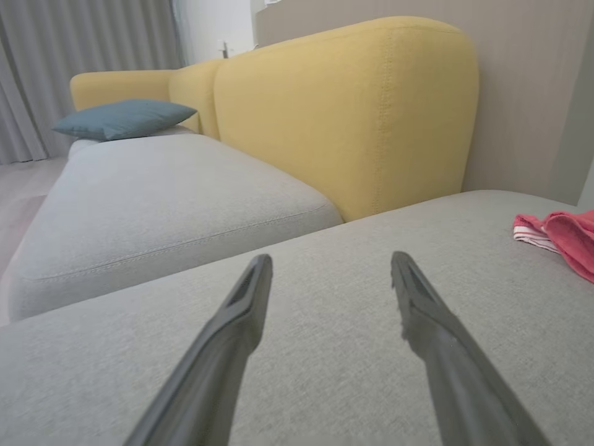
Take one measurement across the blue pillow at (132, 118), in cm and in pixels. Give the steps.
True size ≈ 66.0 cm
Opposite edges: (53, 127), (196, 111)
Size in pixels = sqrt((196 - 53)^2 + (127 - 111)^2) = 144 px
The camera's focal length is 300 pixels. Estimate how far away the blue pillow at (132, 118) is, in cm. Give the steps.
Depth = focal length * true size / size in pixels = 300 * 66.0 / 144 = 137.5 cm
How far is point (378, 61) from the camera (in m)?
0.535
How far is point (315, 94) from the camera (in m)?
0.681
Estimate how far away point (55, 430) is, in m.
0.165
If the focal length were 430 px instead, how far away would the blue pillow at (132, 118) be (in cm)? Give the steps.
Depth = focal length * true size / size in pixels = 430 * 66.0 / 144 = 197.1 cm
